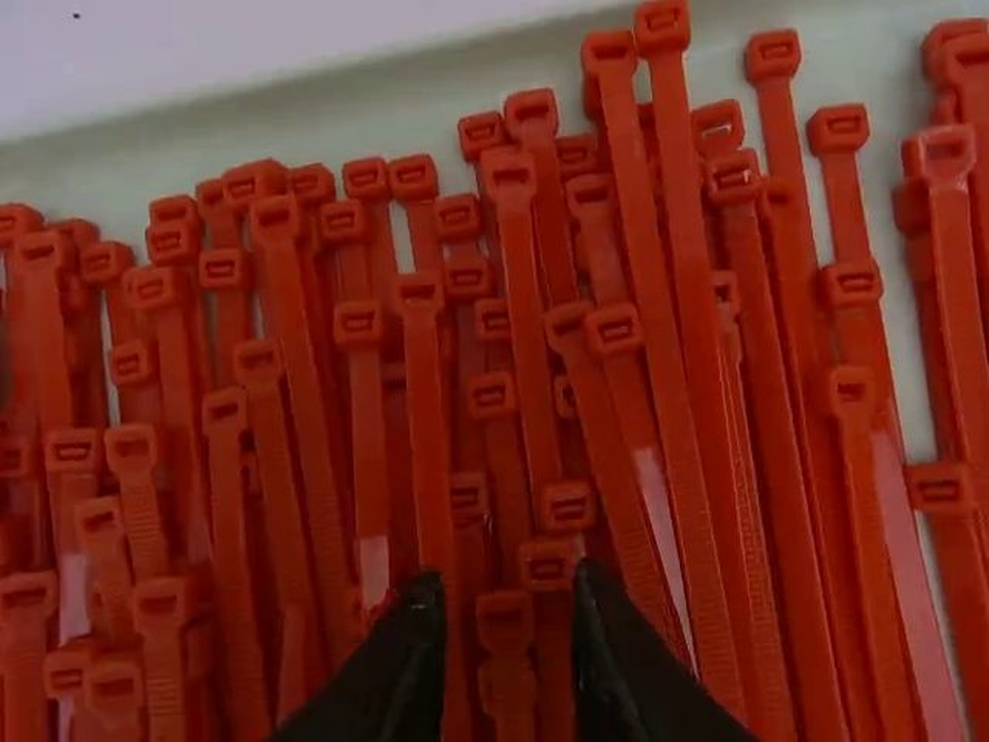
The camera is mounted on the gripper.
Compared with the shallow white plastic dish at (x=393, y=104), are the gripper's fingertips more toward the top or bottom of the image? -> bottom
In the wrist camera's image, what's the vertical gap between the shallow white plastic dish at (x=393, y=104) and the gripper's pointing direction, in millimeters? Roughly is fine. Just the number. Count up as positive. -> 69
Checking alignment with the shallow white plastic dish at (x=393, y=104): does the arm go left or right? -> left
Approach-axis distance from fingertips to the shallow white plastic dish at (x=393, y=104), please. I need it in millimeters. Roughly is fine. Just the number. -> 66
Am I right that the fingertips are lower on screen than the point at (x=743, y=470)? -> yes
